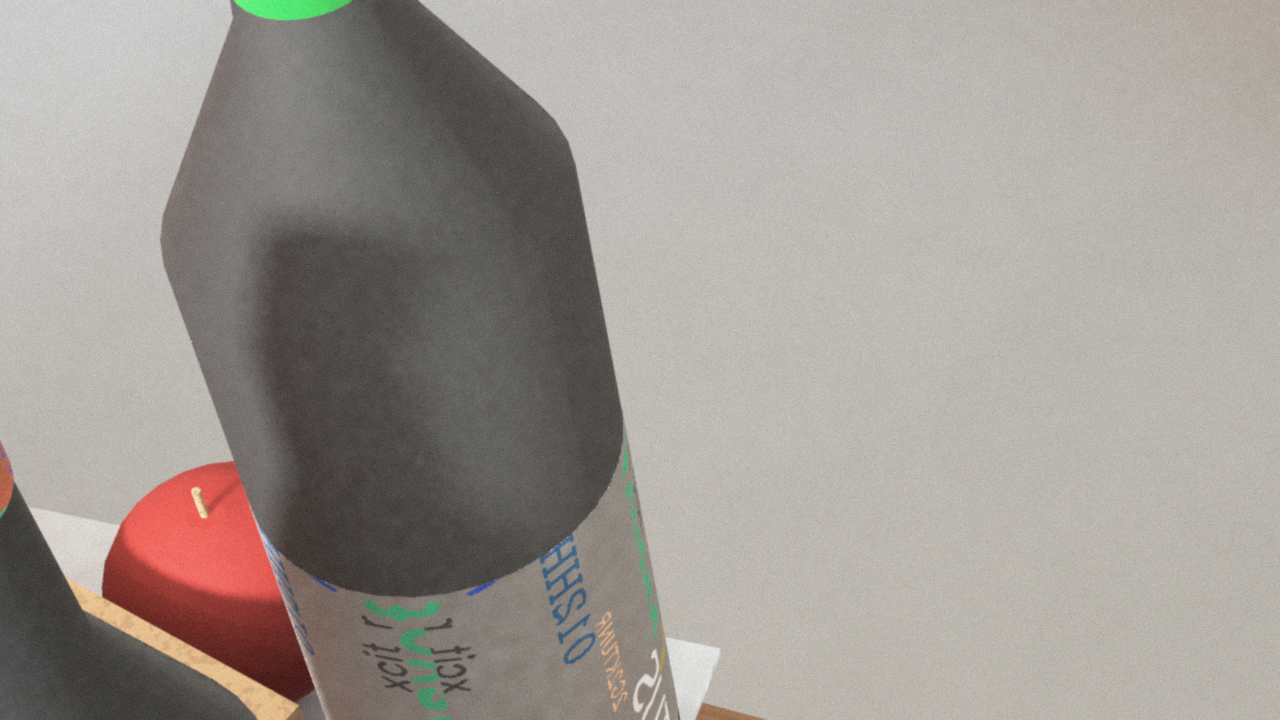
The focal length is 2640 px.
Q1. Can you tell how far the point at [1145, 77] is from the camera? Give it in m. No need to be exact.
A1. It's about 1.77 m away.

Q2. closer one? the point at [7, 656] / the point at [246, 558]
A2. I'd say the point at [7, 656].

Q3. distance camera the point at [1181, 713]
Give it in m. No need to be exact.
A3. Roughly 1.43 m from the viewpoint.

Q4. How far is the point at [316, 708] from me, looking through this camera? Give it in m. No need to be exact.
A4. I'd say 0.75 m.

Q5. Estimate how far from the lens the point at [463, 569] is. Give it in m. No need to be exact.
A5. About 0.57 m from the camera.

